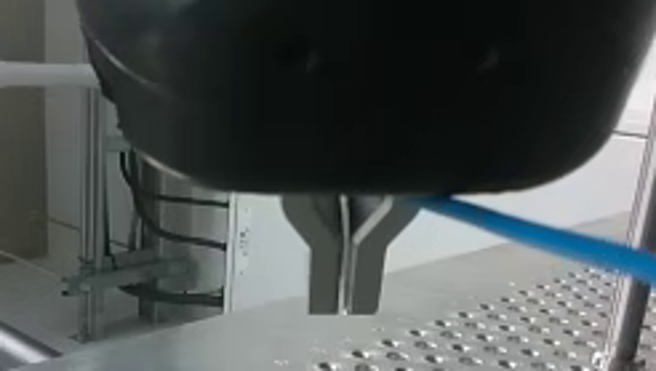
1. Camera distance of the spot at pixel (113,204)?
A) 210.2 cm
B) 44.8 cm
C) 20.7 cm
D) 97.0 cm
A
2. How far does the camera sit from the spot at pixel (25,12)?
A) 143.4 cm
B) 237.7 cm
B
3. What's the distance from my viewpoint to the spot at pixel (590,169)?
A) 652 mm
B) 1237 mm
B
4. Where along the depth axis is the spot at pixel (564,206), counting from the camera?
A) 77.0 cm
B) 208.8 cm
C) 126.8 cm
C
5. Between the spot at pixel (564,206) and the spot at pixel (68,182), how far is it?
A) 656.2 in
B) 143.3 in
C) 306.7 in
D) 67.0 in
D
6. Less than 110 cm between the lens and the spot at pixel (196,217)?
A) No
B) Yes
A
